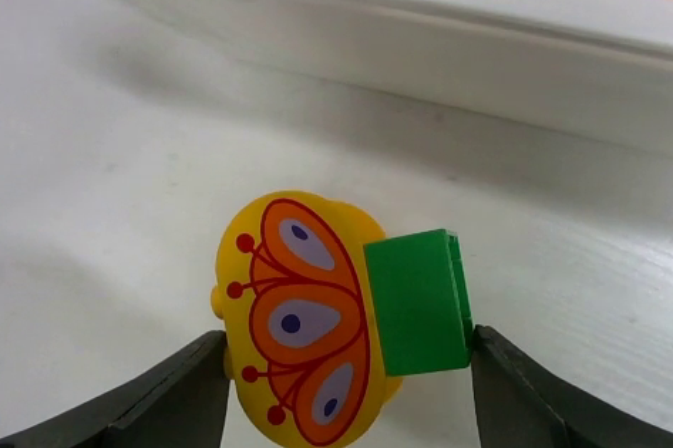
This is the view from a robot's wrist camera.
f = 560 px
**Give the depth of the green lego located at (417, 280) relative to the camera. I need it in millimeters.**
It's 127 mm away.

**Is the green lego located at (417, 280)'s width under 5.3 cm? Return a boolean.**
true

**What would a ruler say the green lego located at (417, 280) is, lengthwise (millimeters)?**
It measures roughly 31 mm.

